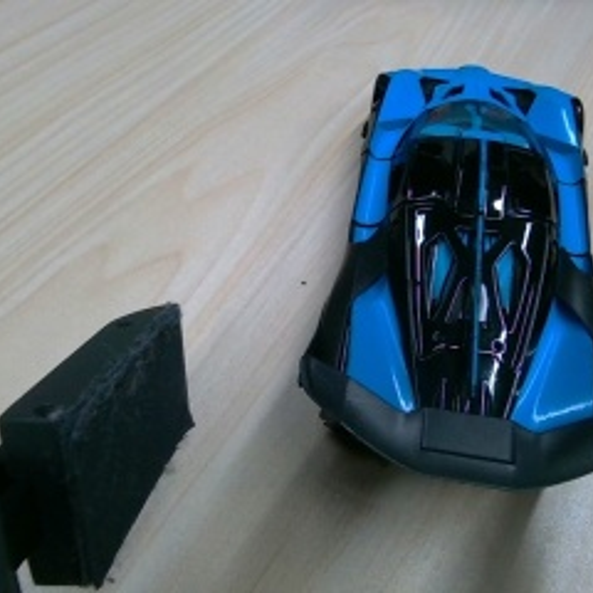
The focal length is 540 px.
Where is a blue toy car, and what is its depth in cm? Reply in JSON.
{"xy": [458, 361], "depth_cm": 11.0}
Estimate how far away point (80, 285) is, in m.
0.157
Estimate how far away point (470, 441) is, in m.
0.100
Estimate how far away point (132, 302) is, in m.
0.154
